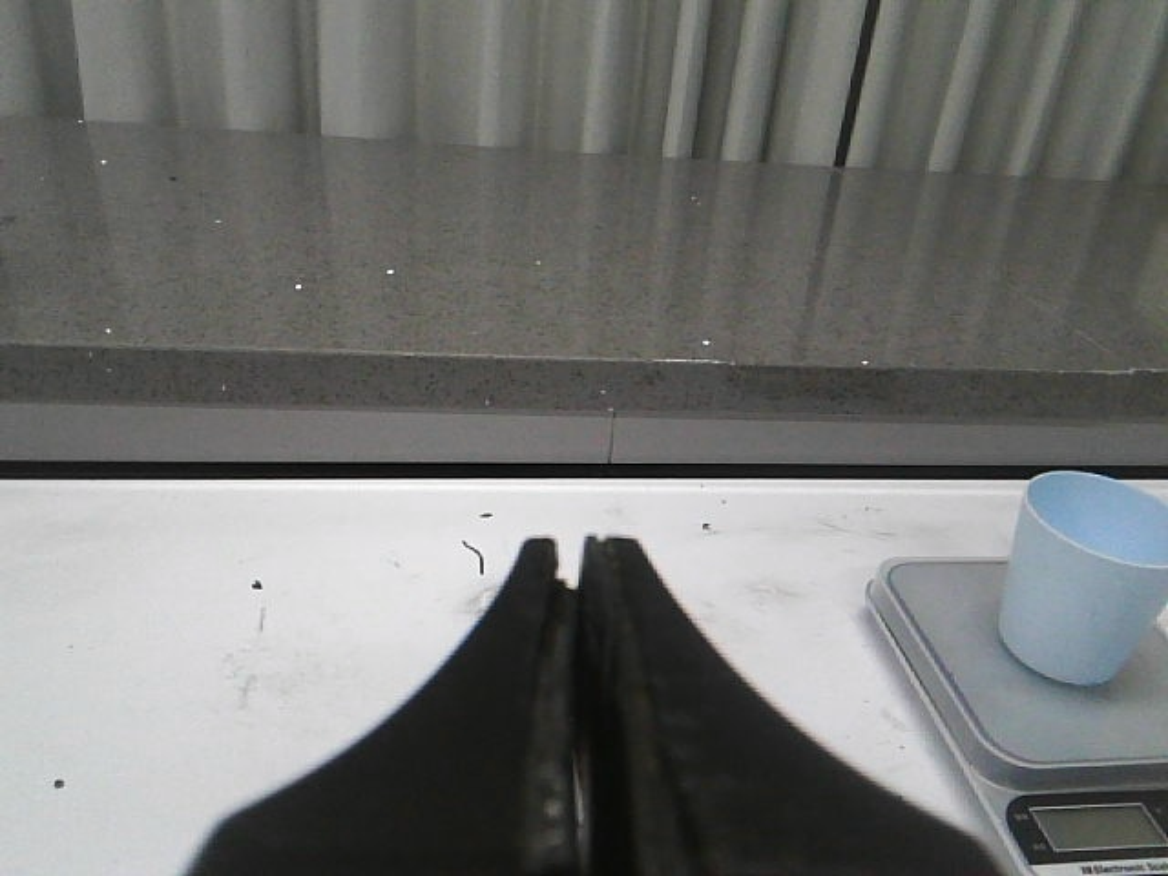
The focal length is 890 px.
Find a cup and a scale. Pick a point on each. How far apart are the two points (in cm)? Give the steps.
Cup: pixel (1084, 594), depth ≈ 40.5 cm
Scale: pixel (1064, 765), depth ≈ 39.6 cm
Gap across the image ≈ 7.5 cm
Depth gap = 40.5 - 39.6 = 0.9 cm
Straight-line distance = √(gap across the image² + depth gap²) = √(7.5² + 0.9²) = 7.6 cm
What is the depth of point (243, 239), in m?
0.741
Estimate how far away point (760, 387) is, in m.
0.611
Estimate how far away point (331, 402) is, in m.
0.587
